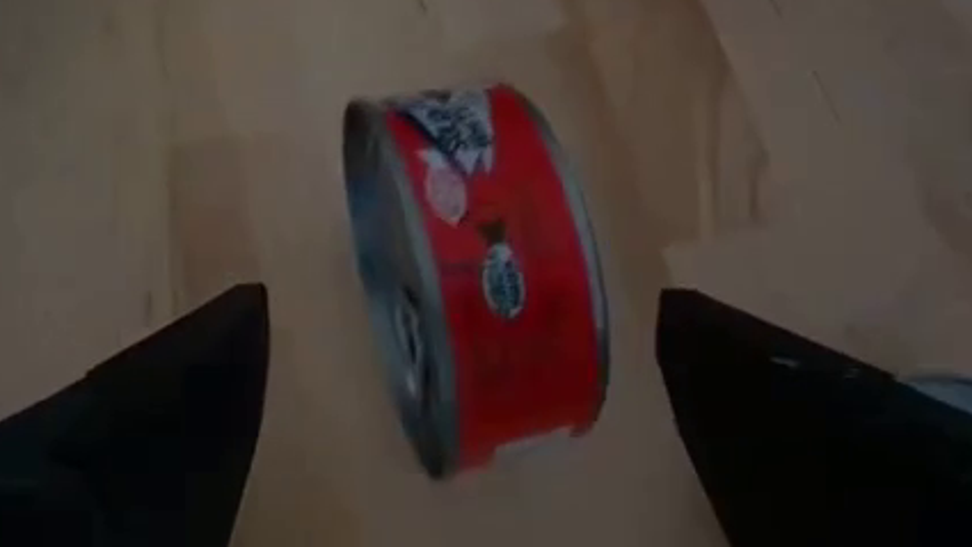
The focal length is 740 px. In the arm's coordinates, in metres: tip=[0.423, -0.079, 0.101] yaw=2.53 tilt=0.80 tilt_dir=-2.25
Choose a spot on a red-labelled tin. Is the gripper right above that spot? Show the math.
Red-labelled tin: at (479, 271)
Going straight down, the gripper lands at: (461, 358)
Gap right in the image ~ 0.002 m
Gap up in the image ~ 0.014 m
Image right, in the arm's axes = (cos(yaw), sin(yaw)) = (cos(2.53), sin(2.53)) = (-0.819, 0.574)
Image up, in the arm's axes = (-sin(yaw), cos(yaw)) = (-0.574, -0.819)
Move = gap right * image right + gap up * image up = 0.002 * (-0.819, 0.574) + 0.014 * (-0.574, -0.819) = (-0.010, -0.010) m
Target = tip + move = (0.423, -0.079) + (-0.010, -0.010) = (0.413, -0.089) m
Distance to move = sqrt((-0.010)**2 + (-0.010)**2) = 0.014 m
Lined up (within 0.02 m)? 0.014 < 0.02, so yes
